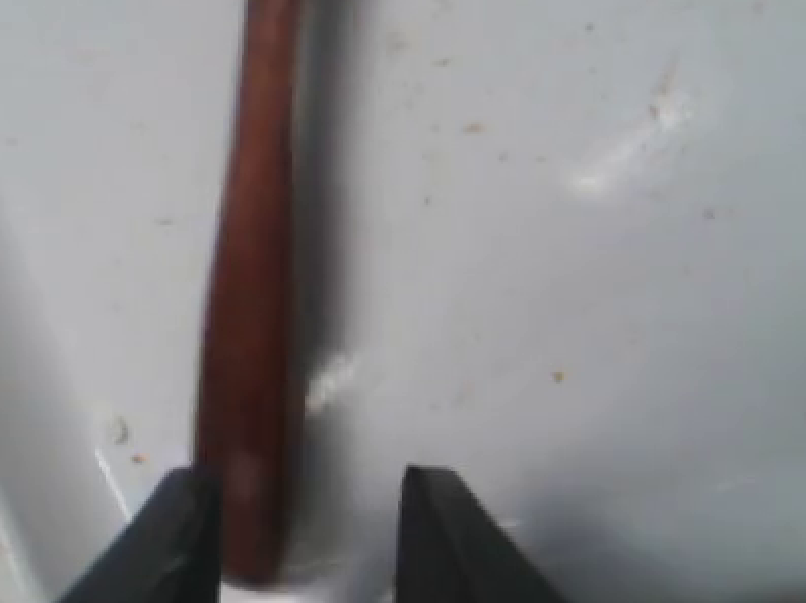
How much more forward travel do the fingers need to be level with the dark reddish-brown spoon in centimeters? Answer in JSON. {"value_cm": 2.5}
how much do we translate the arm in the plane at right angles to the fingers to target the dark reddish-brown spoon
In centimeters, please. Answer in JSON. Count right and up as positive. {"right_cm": -1.0, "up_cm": 0.2}
